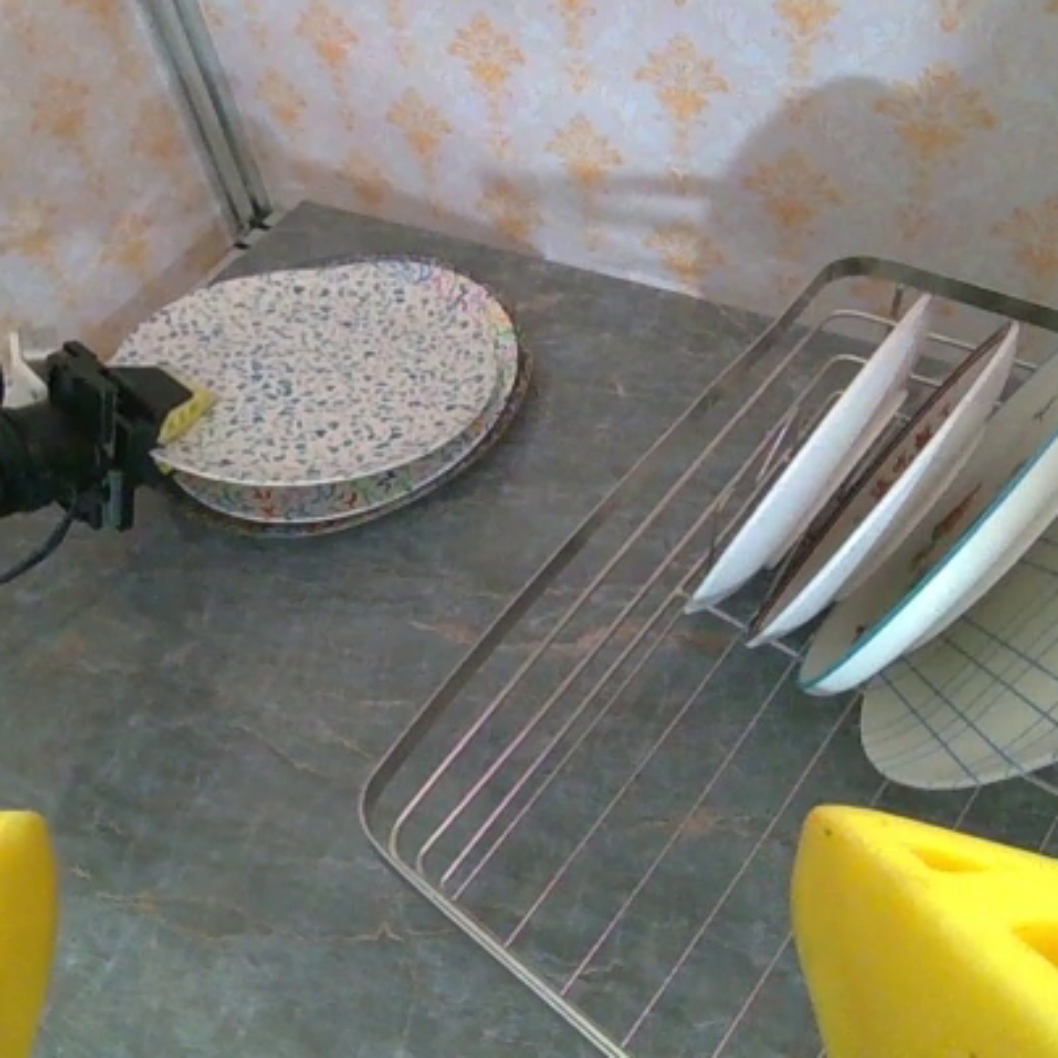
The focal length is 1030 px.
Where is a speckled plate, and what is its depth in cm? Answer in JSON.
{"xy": [347, 368], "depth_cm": 69.4}
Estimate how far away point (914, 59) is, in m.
0.523
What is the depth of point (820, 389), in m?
0.634
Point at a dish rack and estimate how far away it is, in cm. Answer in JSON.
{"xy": [599, 794], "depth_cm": 49.4}
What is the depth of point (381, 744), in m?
0.537
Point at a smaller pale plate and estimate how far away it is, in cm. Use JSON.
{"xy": [820, 465], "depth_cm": 40.3}
